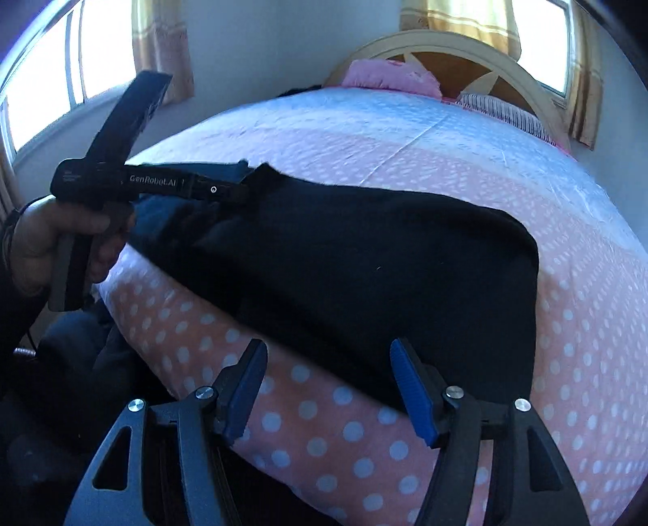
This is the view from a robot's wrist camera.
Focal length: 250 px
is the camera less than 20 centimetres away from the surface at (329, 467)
yes
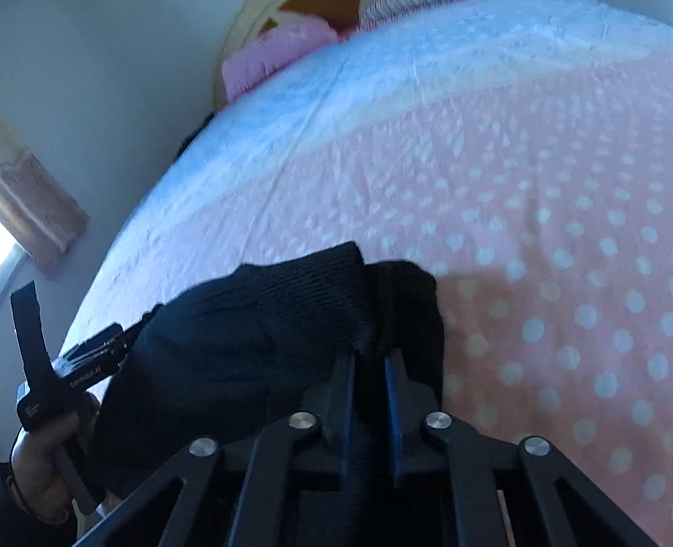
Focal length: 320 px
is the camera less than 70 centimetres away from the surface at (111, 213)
no
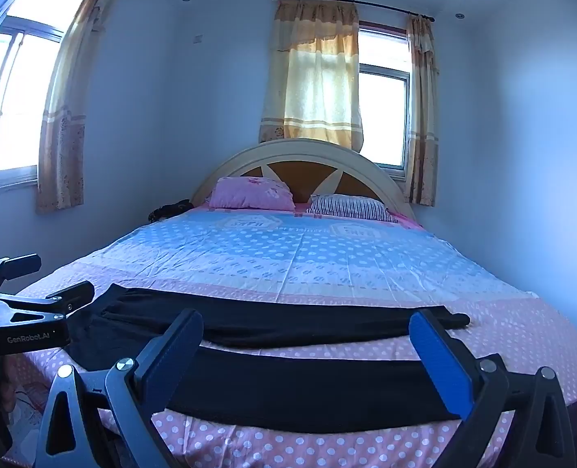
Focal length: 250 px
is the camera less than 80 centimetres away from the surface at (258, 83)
no
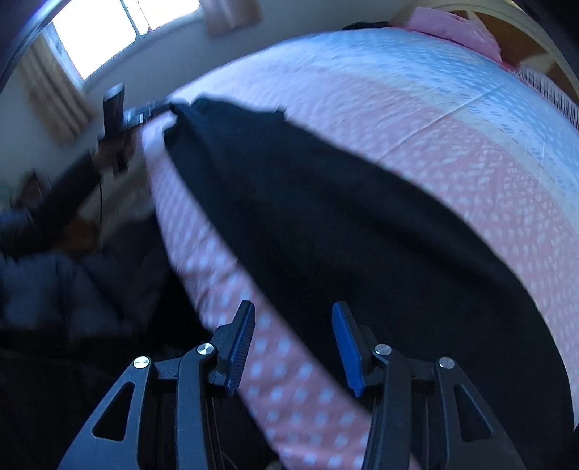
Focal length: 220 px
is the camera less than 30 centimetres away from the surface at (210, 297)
yes
